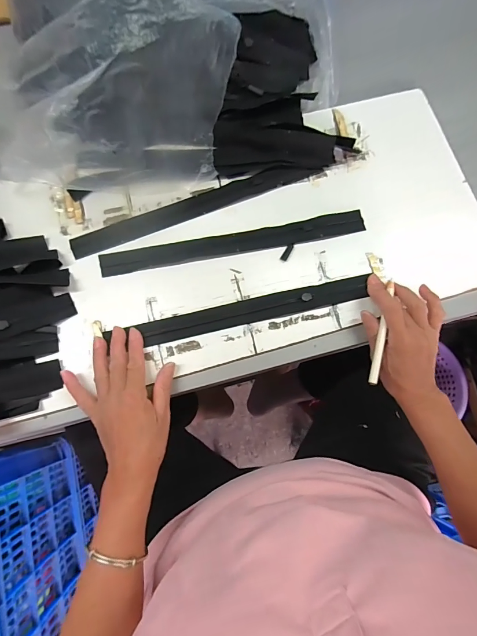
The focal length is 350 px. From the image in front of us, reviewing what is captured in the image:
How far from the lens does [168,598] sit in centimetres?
26.8

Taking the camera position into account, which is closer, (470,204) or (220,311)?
(220,311)

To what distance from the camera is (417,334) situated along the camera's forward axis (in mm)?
402

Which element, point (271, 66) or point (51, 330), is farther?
point (271, 66)

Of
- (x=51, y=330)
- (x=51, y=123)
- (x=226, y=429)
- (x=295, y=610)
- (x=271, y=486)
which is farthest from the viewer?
(x=226, y=429)

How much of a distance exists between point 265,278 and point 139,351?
182mm

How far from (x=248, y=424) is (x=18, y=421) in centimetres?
79.8

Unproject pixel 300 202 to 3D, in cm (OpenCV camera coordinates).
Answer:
(8.5, -15.7, 47.2)

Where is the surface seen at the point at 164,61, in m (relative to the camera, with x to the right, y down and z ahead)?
(-0.071, -0.245, 0.332)

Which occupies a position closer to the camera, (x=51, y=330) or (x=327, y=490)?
(x=327, y=490)

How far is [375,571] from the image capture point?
23.1 cm

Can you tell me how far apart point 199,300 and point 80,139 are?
0.692 feet

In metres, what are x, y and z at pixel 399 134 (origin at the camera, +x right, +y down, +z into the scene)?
(0.246, -0.282, 0.531)

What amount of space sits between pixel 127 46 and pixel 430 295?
41.2 cm

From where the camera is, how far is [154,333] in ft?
1.407

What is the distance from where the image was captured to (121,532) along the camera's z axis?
13.49 inches

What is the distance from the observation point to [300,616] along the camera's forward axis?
0.215m

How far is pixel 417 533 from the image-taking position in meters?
0.263

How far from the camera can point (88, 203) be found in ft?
1.504

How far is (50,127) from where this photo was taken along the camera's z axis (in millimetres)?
323

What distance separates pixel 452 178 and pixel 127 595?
645 millimetres

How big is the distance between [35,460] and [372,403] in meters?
0.643

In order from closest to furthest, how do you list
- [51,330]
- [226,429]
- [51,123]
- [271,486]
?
1. [51,123]
2. [271,486]
3. [51,330]
4. [226,429]
